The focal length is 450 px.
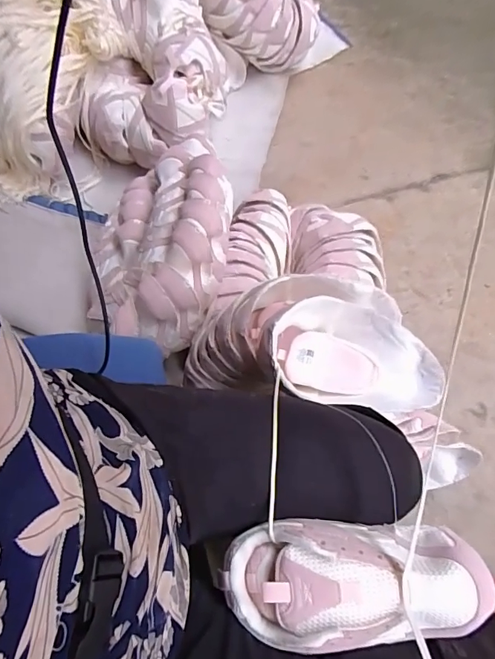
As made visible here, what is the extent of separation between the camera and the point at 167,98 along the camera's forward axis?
0.95 meters

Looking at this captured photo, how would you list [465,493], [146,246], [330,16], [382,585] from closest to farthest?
[382,585]
[146,246]
[465,493]
[330,16]

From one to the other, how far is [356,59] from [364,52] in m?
0.03

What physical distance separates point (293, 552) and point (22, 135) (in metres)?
0.96

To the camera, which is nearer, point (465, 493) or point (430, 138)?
point (465, 493)

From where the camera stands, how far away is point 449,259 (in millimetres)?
1001

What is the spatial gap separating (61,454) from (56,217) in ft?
2.84

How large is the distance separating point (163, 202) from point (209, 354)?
274mm

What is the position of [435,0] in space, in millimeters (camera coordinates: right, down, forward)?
(547, -989, 1562)

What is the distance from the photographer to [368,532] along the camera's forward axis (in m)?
0.41

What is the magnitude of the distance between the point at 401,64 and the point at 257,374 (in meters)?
1.13

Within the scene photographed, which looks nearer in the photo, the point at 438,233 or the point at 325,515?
the point at 325,515

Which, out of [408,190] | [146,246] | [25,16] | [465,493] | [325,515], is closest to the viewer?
[325,515]

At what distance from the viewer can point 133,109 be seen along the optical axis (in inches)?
39.79

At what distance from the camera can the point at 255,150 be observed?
114.1 centimetres

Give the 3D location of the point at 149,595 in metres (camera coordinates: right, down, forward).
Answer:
(-0.070, 0.188, 0.288)

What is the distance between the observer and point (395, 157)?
3.823 feet

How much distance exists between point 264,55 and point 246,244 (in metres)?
0.63

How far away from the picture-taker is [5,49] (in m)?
0.89

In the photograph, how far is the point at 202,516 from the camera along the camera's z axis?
1.271ft

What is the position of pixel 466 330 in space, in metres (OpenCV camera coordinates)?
(0.408, 0.013, 0.930)

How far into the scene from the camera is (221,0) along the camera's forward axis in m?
1.09

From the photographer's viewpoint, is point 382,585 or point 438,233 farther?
point 438,233
